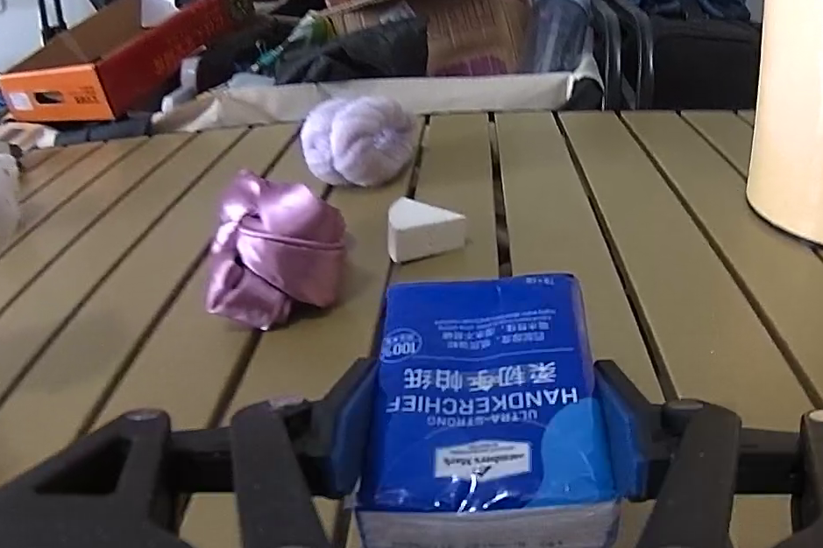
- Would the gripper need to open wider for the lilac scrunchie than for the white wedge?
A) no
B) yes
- B
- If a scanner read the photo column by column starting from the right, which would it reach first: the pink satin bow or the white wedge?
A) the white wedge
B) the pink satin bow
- A
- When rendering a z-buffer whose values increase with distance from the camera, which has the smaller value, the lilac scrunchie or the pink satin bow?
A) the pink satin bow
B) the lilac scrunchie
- A
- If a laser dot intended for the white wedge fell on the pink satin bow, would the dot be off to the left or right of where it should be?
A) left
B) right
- A
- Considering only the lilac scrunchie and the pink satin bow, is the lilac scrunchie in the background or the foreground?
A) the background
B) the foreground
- A
